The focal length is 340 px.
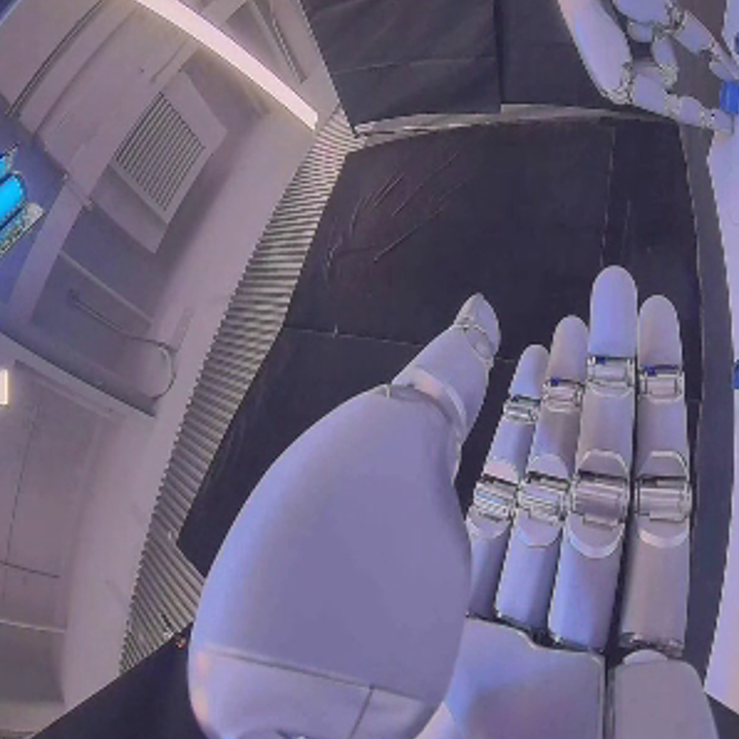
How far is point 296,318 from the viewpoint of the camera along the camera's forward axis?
1.175 metres

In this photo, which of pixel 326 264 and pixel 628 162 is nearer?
pixel 628 162

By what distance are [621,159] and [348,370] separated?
96.6 cm

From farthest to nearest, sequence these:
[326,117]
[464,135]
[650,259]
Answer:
[326,117], [464,135], [650,259]

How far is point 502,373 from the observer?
0.724 m

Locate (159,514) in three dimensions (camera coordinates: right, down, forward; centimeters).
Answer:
(-95.9, 48.3, 130.7)

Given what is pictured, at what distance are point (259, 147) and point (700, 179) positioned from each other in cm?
243.3

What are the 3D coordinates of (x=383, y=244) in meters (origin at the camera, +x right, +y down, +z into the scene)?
(0.038, -0.326, 1.069)

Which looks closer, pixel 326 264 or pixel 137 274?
pixel 326 264

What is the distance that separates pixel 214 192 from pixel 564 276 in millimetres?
2202

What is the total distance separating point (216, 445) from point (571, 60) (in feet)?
5.448

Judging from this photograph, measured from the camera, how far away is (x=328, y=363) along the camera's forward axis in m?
1.011

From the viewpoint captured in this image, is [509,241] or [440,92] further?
[440,92]

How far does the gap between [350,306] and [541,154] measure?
0.717 meters

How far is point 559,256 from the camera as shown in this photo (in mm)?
749

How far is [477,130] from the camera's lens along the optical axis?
1.062 m

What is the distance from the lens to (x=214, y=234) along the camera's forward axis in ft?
6.275

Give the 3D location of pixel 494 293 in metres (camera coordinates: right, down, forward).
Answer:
(0.312, -0.160, 0.803)

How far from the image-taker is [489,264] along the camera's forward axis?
0.842m

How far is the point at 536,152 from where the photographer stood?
905mm

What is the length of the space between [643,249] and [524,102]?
648 mm

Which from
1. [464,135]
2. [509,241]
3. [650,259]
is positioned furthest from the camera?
[464,135]

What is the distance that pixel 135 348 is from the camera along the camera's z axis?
1.824m
